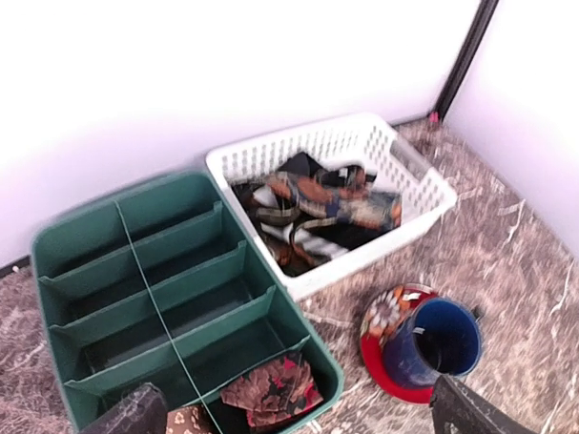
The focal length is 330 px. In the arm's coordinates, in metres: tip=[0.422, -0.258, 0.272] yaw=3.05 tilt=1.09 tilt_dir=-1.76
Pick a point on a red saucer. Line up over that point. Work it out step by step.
Red saucer: pixel (392, 305)
Spot straight below the gripper: (261, 432)
Error right in the picture ≈ 0.164 m
Error up in the picture ≈ 0.155 m
Picture right, in the arm's axes = (cos(yaw), sin(yaw)) = (cos(3.05), sin(3.05)) = (-0.996, 0.091)
Picture up, in the arm's axes = (-sin(yaw), cos(yaw)) = (-0.091, -0.996)
Move = error right · picture right + error up · picture up = 0.164 · (-0.996, 0.091) + 0.155 · (-0.091, -0.996) = (-0.177, -0.139) m
Goal = tip + move = (0.422, -0.258) + (-0.177, -0.139) = (0.245, -0.397) m
Length of the move = √((-0.177)² + (-0.139)²) = 0.225 m
Lined up before moving (within 0.02 m)? 0.225 ≥ 0.02, so no
